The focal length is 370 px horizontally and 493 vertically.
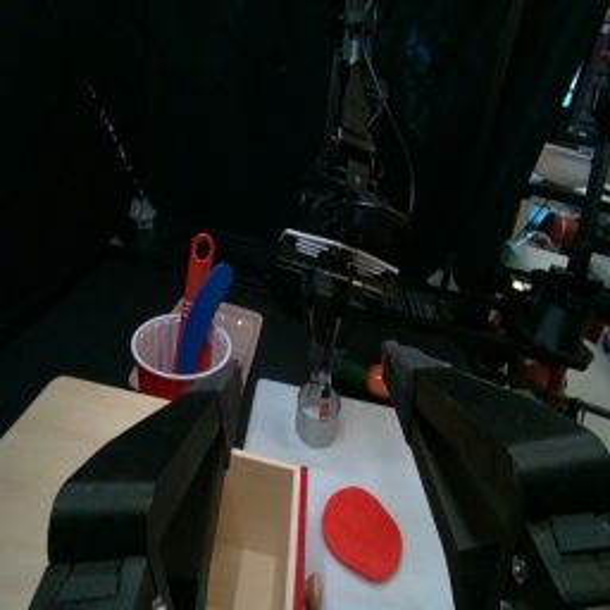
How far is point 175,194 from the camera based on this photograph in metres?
0.972

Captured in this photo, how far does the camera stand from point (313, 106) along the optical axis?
863 mm

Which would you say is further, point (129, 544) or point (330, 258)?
point (330, 258)

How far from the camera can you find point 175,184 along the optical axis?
96.4 cm

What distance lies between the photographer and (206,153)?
931mm

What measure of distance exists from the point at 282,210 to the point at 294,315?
29.4 centimetres

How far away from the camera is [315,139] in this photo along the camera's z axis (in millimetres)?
889

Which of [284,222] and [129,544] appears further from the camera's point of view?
[284,222]

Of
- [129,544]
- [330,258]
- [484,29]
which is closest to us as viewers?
[129,544]

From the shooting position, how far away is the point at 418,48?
833 millimetres

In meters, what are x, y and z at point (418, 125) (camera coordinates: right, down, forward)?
(0.269, -0.322, 0.882)

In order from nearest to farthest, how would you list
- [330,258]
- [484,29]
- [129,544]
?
1. [129,544]
2. [330,258]
3. [484,29]

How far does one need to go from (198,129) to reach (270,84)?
198mm

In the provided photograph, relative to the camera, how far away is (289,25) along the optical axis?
32.25 inches

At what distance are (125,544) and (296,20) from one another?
0.905 meters

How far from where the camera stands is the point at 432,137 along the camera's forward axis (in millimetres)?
881

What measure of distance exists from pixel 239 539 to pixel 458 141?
81.4 cm

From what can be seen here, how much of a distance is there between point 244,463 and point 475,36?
0.844 meters

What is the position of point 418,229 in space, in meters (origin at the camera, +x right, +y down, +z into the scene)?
(0.291, -0.146, 0.956)

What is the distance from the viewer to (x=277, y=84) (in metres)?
0.861

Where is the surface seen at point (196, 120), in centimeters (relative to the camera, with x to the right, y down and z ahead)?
(-26.6, -34.0, 90.7)

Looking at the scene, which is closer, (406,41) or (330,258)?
(330,258)

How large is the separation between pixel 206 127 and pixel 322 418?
0.670 meters
